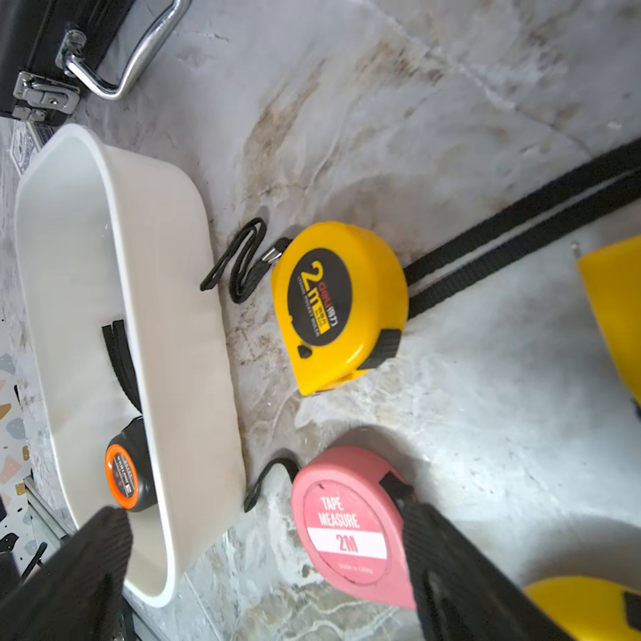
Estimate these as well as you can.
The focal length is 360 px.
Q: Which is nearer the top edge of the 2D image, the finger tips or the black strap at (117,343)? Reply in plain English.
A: The black strap at (117,343) is closer to the top edge than the finger tips.
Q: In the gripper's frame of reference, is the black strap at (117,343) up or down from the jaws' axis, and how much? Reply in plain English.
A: It's 2.6 in down in the gripper's frame.
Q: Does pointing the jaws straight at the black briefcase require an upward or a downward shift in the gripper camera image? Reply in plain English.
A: Up, in its own frame.
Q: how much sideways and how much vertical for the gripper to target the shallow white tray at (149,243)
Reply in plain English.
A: 2.4 in to the left and 1.5 in up.
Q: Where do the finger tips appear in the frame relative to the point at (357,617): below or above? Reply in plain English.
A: In the frame, the finger tips are above the point at (357,617).
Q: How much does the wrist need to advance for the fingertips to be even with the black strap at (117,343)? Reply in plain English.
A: I'd say 8.0 in.
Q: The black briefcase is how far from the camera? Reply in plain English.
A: It's about 9.3 in away.
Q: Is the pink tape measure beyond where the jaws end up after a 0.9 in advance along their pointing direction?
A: yep
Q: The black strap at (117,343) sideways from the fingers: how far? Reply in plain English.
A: From here, 5.1 in to the left.
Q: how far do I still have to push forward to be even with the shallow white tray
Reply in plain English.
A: 4.4 in.
